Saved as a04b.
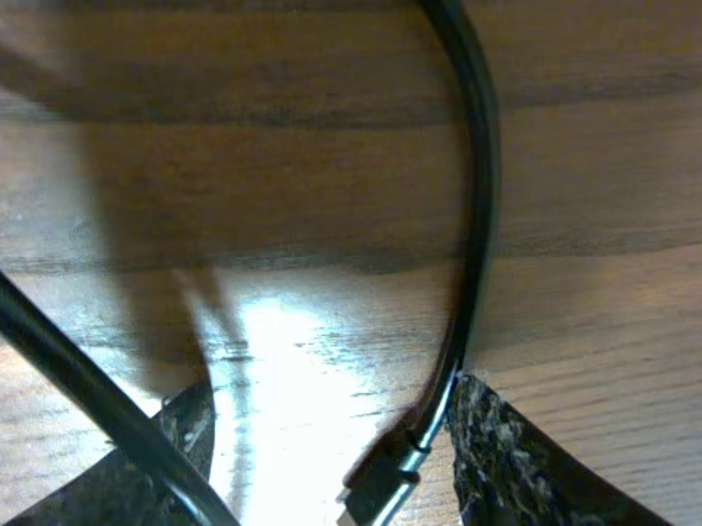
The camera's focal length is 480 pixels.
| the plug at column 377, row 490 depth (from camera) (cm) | 11.1 |
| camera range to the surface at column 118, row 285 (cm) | 8.0 |
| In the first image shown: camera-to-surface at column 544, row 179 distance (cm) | 8.5 |
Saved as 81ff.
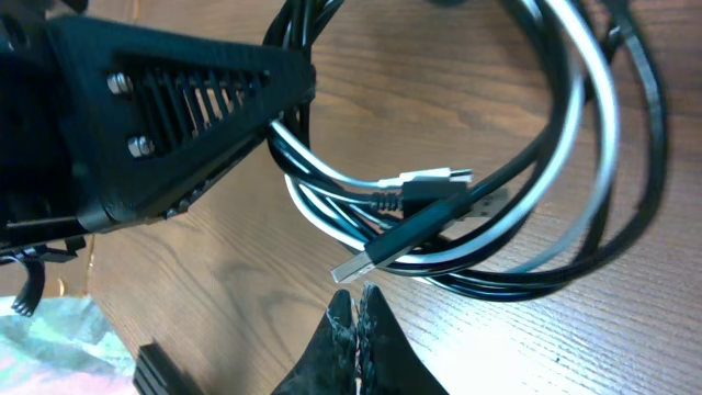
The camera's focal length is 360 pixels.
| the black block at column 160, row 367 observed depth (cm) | 50.1 |
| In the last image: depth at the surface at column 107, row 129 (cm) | 10.5 |
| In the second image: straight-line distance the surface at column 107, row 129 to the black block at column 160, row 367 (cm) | 51.5 |
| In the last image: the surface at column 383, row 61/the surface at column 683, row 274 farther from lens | surface at column 383, row 61 |
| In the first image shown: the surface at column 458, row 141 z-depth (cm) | 7.9 |
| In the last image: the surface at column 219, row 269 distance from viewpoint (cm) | 45.2 |
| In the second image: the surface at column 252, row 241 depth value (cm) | 41.5 |
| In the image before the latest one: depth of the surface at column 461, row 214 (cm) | 8.5 |
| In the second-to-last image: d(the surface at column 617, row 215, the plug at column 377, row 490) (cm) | 7.8 |
